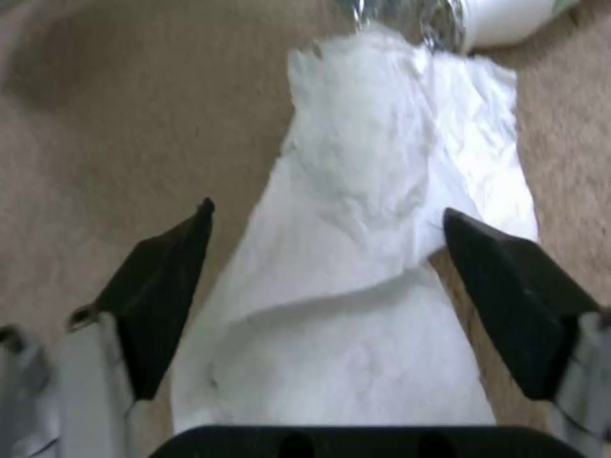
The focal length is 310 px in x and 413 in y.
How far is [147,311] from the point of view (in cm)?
8.2

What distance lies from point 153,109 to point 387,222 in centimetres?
16.3

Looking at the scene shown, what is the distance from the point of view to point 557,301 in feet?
0.254

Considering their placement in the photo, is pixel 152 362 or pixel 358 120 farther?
pixel 358 120

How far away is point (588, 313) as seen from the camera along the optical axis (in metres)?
0.073

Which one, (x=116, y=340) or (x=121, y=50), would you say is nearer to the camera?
(x=116, y=340)

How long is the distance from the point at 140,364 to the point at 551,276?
11.2 centimetres

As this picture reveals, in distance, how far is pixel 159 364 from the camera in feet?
0.287

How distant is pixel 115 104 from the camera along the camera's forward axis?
20.7 cm

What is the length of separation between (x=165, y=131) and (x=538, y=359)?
19.8cm

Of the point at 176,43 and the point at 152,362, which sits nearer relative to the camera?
the point at 152,362

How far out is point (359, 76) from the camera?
0.135 meters

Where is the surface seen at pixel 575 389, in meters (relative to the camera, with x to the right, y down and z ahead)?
(0.062, 0.028, 0.071)

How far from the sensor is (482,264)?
10.1cm

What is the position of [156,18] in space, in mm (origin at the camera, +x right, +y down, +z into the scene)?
(-113, -120, 232)

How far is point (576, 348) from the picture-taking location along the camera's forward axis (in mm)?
71

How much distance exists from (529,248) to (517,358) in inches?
1.03
